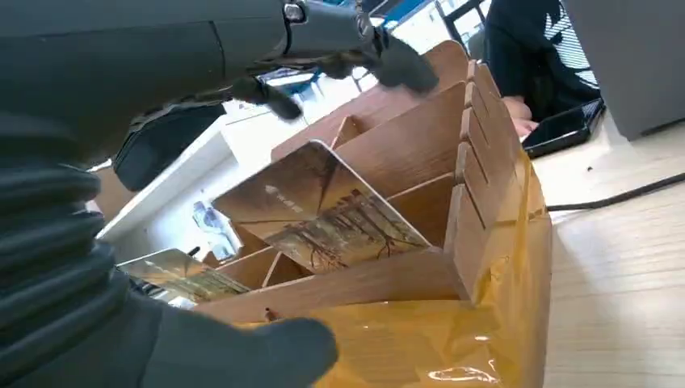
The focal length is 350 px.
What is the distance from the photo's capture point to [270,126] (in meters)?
0.607

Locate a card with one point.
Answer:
[323, 212]

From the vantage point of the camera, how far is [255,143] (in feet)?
1.888
